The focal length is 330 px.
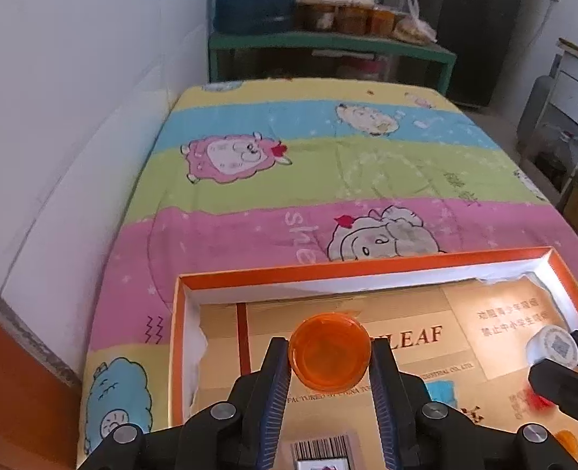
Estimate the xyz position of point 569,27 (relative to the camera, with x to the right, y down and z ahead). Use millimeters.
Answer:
(1617, -1343, 1163)

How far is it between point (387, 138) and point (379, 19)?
0.813 m

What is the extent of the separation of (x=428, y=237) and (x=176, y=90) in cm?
50.1

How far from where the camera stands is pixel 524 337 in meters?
0.193

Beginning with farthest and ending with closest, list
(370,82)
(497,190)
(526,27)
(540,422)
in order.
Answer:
(526,27), (370,82), (497,190), (540,422)

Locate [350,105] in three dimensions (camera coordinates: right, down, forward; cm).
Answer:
(9.1, -20.3, 48.2)

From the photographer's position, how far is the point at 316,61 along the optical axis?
1607 mm

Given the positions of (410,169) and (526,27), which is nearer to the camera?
(410,169)

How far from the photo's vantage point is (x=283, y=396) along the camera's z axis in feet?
0.328

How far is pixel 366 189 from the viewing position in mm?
320

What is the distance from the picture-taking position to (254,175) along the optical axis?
33.4 centimetres

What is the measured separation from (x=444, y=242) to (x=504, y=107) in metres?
2.328

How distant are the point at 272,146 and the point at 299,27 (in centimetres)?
81.1

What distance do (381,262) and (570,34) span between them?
2.252m

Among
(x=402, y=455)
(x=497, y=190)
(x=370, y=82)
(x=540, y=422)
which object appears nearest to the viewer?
(x=402, y=455)

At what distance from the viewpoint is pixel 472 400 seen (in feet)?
0.531

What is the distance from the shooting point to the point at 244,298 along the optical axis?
0.709ft

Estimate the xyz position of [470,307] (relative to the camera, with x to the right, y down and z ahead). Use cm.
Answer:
(13.4, 5.3, 21.6)

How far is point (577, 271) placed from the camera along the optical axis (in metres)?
0.247

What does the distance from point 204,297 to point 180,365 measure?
0.174ft

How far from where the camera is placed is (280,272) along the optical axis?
0.673 ft

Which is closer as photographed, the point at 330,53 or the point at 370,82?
the point at 370,82

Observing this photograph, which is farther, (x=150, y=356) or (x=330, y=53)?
(x=330, y=53)
